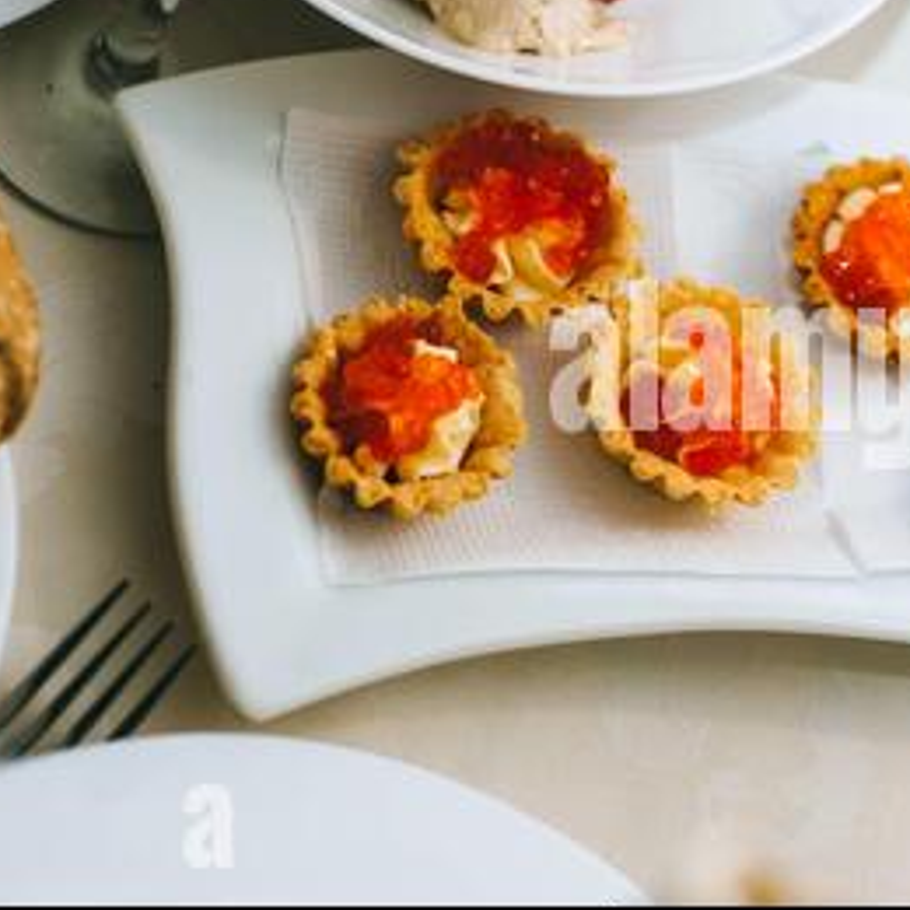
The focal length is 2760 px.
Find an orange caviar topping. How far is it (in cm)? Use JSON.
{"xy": [908, 250], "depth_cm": 60.9}
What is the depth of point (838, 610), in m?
0.57
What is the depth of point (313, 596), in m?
0.54
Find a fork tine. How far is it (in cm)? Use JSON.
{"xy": [50, 666], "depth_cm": 52.9}
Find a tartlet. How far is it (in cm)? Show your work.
Pixel: (516, 215)
Edge pixels: (400, 162), (638, 271)
Size in pixels = sqrt((638 - 400)**2 + (271 - 162)**2) = 262 px
Actual size ~ 5.5 cm
Depth = focal length * actual size / size in pixels = 2760 * 5.5 / 262 = 57.9 cm
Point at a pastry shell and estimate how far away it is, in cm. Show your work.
Pixel: (446, 239)
Edge pixels: (397, 183), (631, 278)
Size in pixels = sqrt((631 - 397)**2 + (278 - 183)**2) = 253 px
Actual size ~ 5.3 cm
Depth = focal length * actual size / size in pixels = 2760 * 5.3 / 253 = 57.8 cm
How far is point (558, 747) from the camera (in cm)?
56.9
